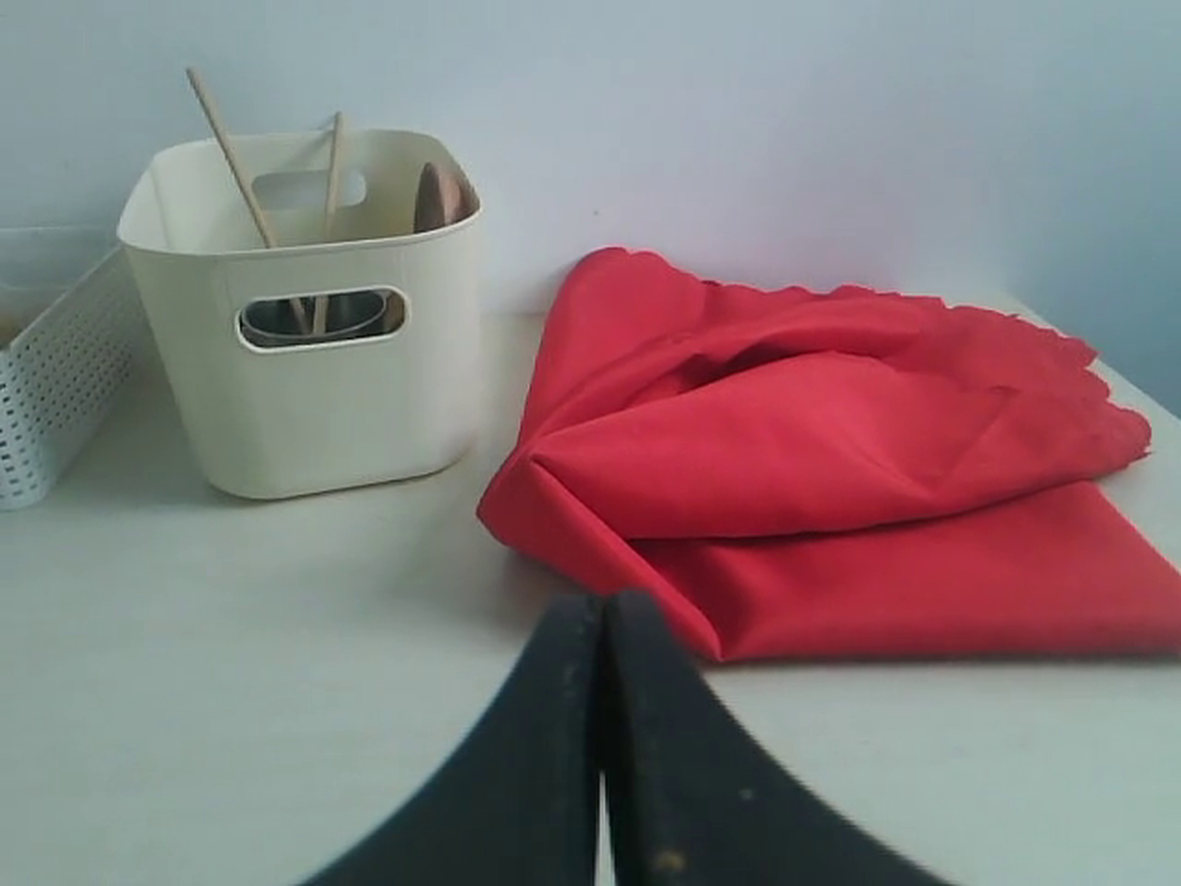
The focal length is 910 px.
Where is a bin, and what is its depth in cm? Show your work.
Location: (353, 395)
Edges: (149, 323), (479, 304)
Span in the image = √((479 - 149)² + (323 - 304)²) = 331 px
Real span ≈ 16.0 cm
Distance = focal length · real span / span in the image = 910 · 16.0 / 331 = 44.0 cm
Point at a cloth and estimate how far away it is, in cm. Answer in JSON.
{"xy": [831, 464], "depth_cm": 44.0}
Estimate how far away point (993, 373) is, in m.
0.551
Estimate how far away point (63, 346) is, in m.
0.517
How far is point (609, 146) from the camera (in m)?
0.661
